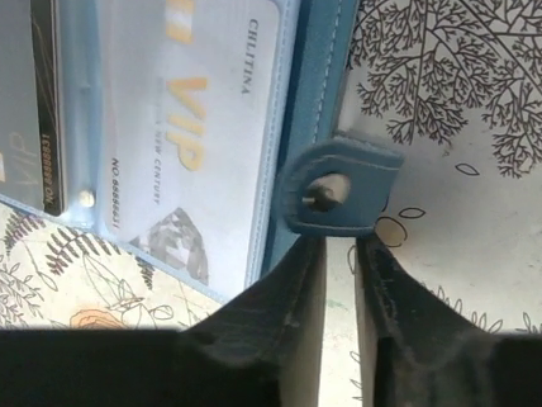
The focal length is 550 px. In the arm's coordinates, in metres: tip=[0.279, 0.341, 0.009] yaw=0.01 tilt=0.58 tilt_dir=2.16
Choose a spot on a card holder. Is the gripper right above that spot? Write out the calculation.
Card holder: pixel (119, 46)
Where the gripper would land: (345, 232)
Offset right in the image ≈ -0.058 m
Offset up in the image ≈ 0.051 m
Image right, in the arm's axes = (cos(yaw), sin(yaw)) = (cos(0.01), sin(0.01)) = (1.000, 0.010)
Image up, in the arm's axes = (-sin(yaw), cos(yaw)) = (-0.010, 1.000)
Move = offset right * image right + offset up * image up = -0.058 * (1.000, 0.010) + 0.051 * (-0.010, 1.000) = (-0.059, 0.050) m
Target = tip + move = (0.279, 0.341) + (-0.059, 0.050) = (0.220, 0.391) m
Length of the move = sqrt((-0.059)^2 + 0.050^2) = 0.077 m
Lined up (within 0.02 m)? 0.077 >= 0.02, so no
